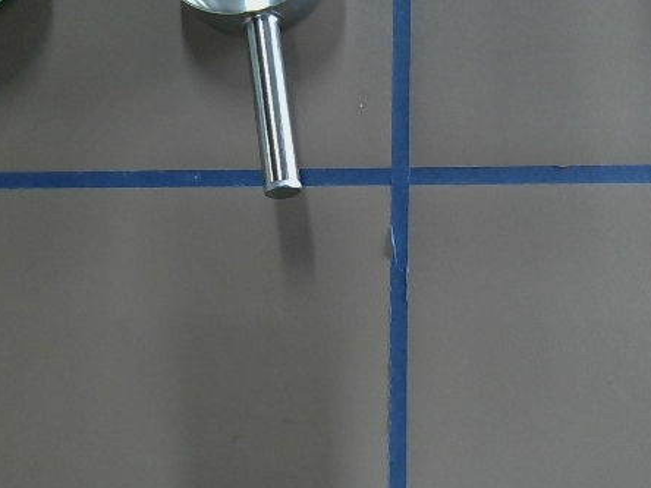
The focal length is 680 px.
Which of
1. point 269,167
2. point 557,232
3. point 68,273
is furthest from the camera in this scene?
point 68,273

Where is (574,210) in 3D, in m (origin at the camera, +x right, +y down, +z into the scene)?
(0.138, -0.019, 0.374)

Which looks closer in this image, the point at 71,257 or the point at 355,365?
the point at 355,365

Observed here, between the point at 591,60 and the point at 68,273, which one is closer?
the point at 591,60

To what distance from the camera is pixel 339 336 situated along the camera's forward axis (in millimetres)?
383

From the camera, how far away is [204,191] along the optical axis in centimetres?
40.0

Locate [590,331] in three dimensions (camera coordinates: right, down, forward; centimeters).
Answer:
(14.5, 4.8, 36.7)

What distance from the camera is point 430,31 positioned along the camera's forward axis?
1.288 ft

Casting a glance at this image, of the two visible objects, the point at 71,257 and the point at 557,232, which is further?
the point at 71,257

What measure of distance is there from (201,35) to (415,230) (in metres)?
0.172

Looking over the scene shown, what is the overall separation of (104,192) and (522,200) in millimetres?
243

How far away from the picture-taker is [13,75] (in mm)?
420

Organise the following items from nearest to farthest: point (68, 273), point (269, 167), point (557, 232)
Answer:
point (269, 167) < point (557, 232) < point (68, 273)

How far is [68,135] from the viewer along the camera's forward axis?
0.413m

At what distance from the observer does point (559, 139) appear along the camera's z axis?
0.378 meters

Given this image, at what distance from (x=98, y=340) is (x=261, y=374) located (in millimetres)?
98

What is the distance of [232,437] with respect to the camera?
38.4 centimetres

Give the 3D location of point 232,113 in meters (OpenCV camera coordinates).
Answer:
(-0.054, -0.076, 0.402)

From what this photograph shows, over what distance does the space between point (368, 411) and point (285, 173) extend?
142 mm

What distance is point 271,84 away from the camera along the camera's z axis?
34.9 centimetres

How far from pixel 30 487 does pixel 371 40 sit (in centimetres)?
32.7

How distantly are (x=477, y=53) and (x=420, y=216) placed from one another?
0.099 m

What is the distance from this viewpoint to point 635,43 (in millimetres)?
378
